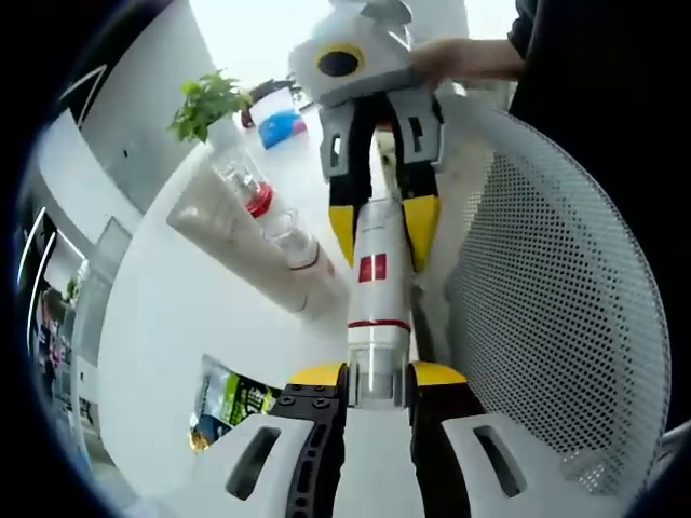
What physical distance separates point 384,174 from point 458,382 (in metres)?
0.33

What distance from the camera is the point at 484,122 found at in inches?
6.05

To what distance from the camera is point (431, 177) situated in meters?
0.12

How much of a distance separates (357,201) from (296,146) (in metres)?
0.45

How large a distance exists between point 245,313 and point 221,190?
0.631 ft

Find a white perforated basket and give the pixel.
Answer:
(561, 313)

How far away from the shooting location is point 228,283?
302 mm

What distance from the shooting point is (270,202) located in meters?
0.18

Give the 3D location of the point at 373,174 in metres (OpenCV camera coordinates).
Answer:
(0.008, -0.147, 0.351)

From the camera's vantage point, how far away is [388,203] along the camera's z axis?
0.450 feet

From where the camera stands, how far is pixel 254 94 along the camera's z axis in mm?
722

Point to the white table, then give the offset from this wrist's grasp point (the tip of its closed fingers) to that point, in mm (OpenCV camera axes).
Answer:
(184, 324), offset (-308, 49, 159)

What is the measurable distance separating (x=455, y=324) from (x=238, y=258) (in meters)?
0.20

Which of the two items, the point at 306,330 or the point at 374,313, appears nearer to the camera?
the point at 374,313

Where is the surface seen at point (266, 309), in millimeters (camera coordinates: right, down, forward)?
(-128, 55, 264)

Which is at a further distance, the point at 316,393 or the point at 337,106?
the point at 337,106

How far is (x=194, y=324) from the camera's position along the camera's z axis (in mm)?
278

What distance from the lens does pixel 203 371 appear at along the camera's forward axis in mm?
233

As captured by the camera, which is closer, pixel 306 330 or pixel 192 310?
pixel 306 330
